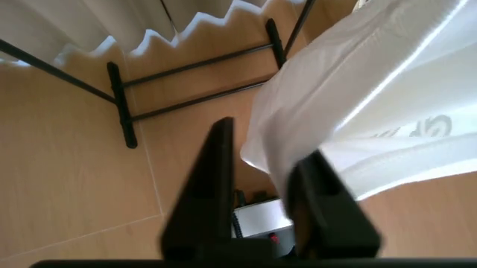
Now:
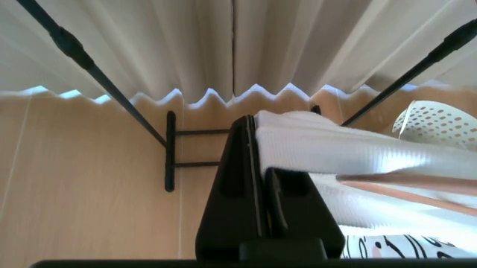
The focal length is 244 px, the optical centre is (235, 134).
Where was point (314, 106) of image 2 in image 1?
[268, 20]
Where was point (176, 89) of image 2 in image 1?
[109, 37]
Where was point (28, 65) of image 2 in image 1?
out of view
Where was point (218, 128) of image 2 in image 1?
[168, 69]
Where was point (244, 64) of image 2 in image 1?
out of view
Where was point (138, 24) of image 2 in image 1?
out of view
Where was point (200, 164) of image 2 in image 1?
[158, 112]
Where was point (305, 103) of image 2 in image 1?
[258, 19]
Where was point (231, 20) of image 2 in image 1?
out of view
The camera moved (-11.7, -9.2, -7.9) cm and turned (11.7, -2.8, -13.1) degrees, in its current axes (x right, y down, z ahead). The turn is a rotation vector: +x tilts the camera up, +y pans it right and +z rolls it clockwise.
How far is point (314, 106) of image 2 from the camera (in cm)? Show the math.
Same point in image 1: (268, 20)
Lens distortion: small
With the camera's turn undone = (268, 20) rotated by (-11.7, 2.8, 13.1) degrees = (296, 86)
Shift in y = 86 - 106 = -20 px
Pixels from centre = 86 - 134 = -48 px
Depth = (focal length * move down - pixels from centre * move ahead) / shift = (244 * (-9.2) - (-48) * (-7.9)) / (-20) = (-2244.8 - 379.2) / (-20) = -2624 / (-20) = 131.2 cm
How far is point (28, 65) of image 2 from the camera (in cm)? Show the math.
Same point in image 1: out of view, so can't triangulate
Depth ~ 104.7 cm
